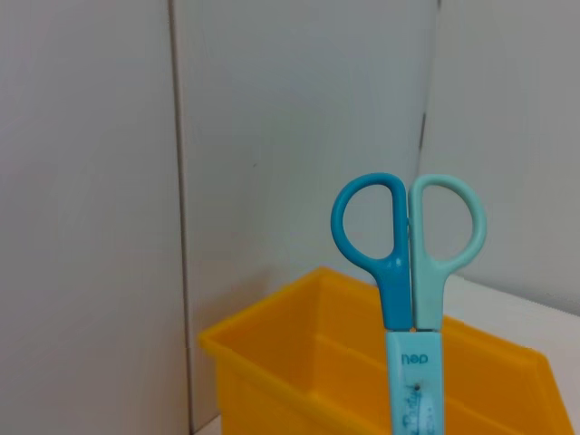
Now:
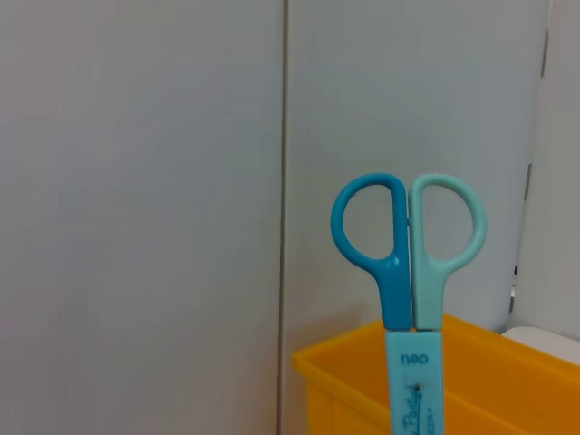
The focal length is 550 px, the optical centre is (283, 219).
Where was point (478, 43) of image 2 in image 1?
out of view
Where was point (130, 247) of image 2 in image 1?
[12, 249]
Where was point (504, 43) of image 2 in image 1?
out of view
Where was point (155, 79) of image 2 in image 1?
[22, 62]
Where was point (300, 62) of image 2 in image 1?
[190, 29]
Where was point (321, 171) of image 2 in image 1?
[220, 144]
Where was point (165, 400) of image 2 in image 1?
[67, 394]
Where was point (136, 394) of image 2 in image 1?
[35, 395]
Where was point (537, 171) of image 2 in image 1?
[432, 121]
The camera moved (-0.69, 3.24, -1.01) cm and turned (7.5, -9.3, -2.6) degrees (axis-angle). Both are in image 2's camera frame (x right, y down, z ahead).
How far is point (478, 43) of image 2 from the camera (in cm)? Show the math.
Same point in image 1: out of view, so can't triangulate
Estimated depth: about 51.2 cm
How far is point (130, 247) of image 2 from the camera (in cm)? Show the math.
Same point in image 1: (12, 249)
Lens distortion: small
Without the rotation = (12, 249) rotated by (-7.5, 9.3, 2.6) degrees = (110, 308)
Disparity in y = 308 - 247 = 61 px
Pixels from centre = 308 - 219 = 89 px
Depth = (focal length * move down - pixels from centre * move ahead) / disparity = (550 * 3.24 - 89 * (-1.01)) / 61 = (1782 - (-89.89)) / 61 = 1871.89 / 61 = 30.7 cm
